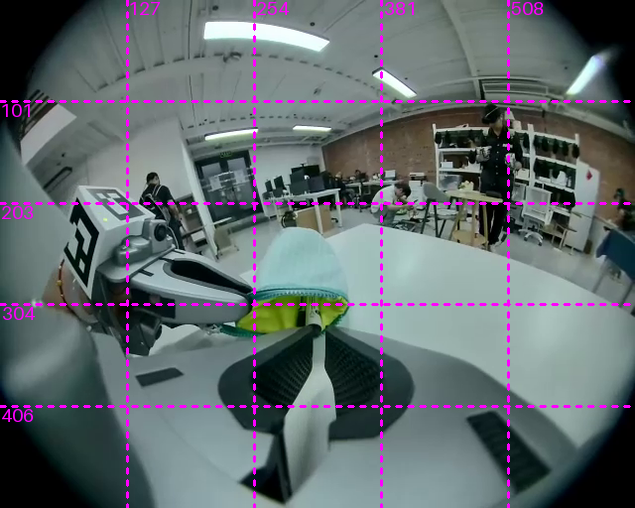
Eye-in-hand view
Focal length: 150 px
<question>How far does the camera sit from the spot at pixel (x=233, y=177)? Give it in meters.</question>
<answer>Somewhere near 4.40 metres.</answer>
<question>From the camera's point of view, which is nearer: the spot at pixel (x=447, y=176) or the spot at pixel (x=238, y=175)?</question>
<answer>The nearer one is the spot at pixel (x=447, y=176).</answer>
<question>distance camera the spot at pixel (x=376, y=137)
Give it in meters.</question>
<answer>I'd say 3.75 metres.</answer>
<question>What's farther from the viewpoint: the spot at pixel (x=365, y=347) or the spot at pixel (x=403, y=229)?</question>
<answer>The farther one is the spot at pixel (x=403, y=229).</answer>
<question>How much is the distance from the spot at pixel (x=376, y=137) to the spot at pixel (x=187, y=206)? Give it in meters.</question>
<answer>About 5.16 metres, straight-line.</answer>
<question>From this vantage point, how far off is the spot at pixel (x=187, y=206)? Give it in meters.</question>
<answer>Looks like 1.98 metres.</answer>
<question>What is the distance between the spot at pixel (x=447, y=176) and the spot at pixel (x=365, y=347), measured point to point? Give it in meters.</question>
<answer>Somewhere around 3.92 metres.</answer>
